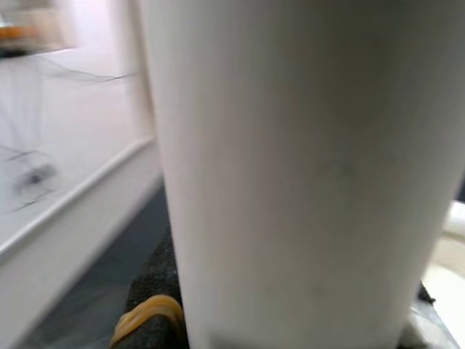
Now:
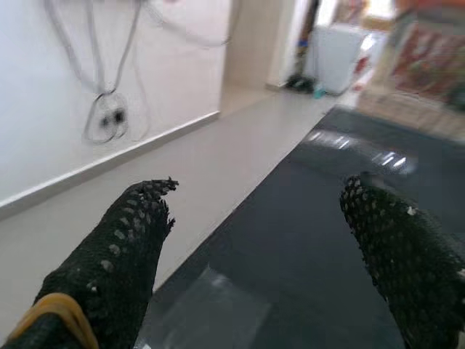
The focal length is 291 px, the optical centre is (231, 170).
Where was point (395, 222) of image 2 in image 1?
on the gripper
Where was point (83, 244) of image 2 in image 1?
on the gripper
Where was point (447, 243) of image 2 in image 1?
on the gripper
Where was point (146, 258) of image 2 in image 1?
on the gripper
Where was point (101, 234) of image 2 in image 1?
on the gripper
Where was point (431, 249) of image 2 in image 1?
on the gripper
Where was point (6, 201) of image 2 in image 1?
out of view
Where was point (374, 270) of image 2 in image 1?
on the gripper
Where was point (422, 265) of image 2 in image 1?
on the gripper
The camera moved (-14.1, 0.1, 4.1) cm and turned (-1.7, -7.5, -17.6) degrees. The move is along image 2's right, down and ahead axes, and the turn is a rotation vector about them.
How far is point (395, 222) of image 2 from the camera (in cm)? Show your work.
In image 1: it moves with the camera, so can't triangulate
Depth ≈ 7.4 cm
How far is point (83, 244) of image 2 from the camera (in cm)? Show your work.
In image 1: it moves with the camera, so can't triangulate
Depth ≈ 6.4 cm
